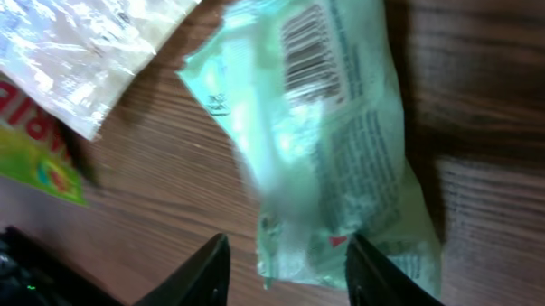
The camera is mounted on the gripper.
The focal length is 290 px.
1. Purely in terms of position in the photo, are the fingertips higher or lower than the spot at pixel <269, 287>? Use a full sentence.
In the photo, the fingertips appear higher than the spot at pixel <269, 287>.
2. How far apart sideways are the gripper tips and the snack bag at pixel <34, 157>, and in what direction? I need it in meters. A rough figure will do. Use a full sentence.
I need to move sideways to line up with the snack bag at pixel <34, 157>, and the move is 0.18 m left.
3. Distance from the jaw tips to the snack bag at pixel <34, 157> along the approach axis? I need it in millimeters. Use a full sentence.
The forward distance from the fingertips along the tool axis to the snack bag at pixel <34, 157> is 107 mm.
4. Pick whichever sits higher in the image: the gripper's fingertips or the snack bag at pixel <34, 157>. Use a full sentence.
In the image, the snack bag at pixel <34, 157> appears higher than the gripper's fingertips.
